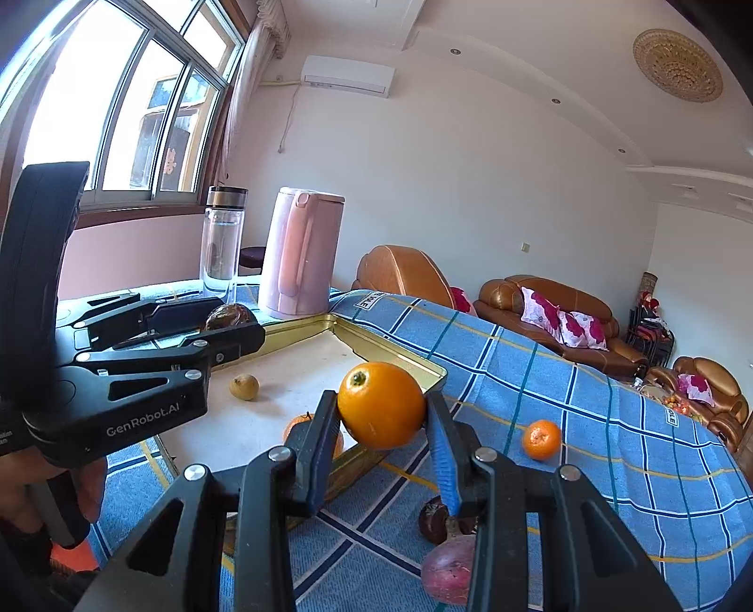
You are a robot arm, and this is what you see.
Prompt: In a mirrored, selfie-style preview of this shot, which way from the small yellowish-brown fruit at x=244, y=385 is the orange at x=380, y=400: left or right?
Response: left

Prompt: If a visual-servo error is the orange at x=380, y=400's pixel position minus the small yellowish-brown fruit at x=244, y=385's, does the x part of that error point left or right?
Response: right

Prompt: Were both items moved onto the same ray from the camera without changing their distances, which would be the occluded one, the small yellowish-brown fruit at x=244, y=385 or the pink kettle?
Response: the pink kettle

